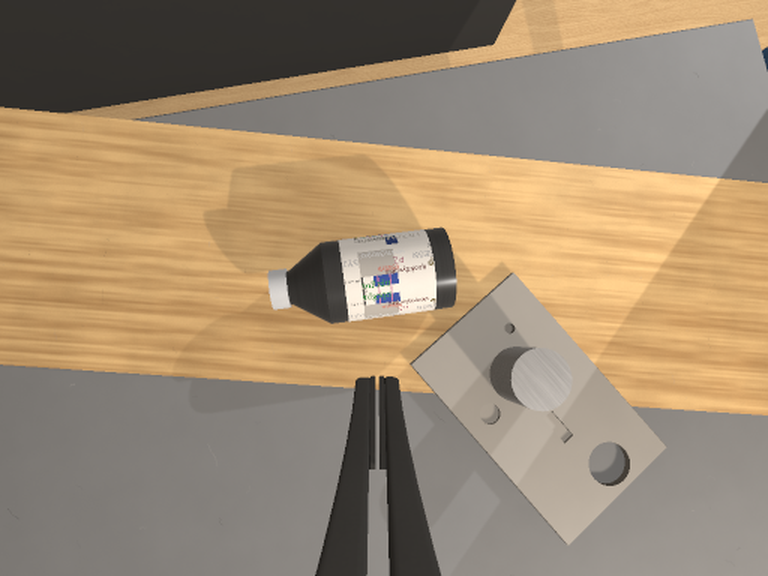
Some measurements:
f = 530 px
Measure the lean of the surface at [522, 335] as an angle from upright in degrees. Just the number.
89
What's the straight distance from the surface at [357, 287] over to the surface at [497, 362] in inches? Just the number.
5.2
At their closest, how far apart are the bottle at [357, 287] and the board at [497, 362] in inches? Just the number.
0.8
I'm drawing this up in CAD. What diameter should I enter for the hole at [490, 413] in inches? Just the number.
0.7
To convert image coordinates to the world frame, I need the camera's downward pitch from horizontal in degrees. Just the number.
83
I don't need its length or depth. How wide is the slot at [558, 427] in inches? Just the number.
0.4
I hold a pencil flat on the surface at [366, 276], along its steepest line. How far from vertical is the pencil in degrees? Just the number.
85
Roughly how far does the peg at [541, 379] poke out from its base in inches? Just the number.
2.2
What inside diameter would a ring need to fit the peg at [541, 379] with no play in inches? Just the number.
1.8
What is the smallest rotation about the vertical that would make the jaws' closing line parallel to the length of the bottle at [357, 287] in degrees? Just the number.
8
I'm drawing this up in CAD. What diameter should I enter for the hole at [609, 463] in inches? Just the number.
1.4
